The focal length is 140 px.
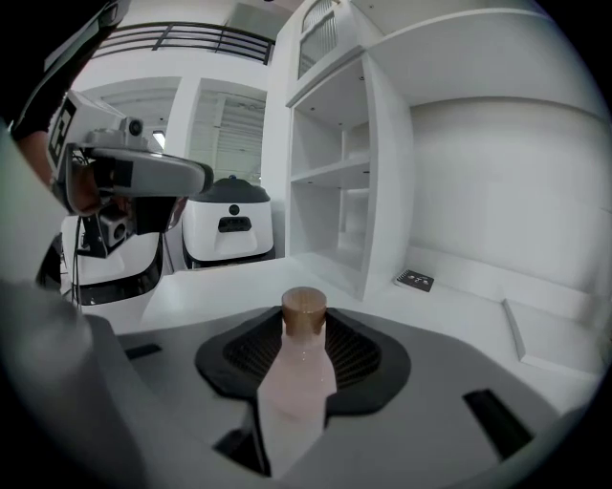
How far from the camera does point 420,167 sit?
325mm

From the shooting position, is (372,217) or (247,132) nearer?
(372,217)

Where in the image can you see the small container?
(297, 382)

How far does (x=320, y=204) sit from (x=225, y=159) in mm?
4536

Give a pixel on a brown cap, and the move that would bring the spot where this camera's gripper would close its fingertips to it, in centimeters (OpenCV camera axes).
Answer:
(303, 308), offset (0.6, -0.9, -1.6)

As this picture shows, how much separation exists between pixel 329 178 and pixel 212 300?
1.272 feet

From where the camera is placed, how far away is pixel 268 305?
0.246 metres

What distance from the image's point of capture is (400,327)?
0.165m

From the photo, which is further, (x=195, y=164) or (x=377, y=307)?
(x=377, y=307)

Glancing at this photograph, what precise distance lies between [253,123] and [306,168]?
2.845 m

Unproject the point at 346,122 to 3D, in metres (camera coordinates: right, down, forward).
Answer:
(0.147, -0.429, 0.422)

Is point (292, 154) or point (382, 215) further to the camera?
point (292, 154)

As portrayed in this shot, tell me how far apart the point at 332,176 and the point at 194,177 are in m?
0.305

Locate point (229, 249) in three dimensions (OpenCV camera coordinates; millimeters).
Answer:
(-402, 43, 702)

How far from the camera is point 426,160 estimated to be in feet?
1.002

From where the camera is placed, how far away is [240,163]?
4.065 m

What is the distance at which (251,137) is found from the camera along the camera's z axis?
264.5cm

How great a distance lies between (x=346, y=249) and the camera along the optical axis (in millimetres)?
551

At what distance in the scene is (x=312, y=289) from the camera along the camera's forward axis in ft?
0.347
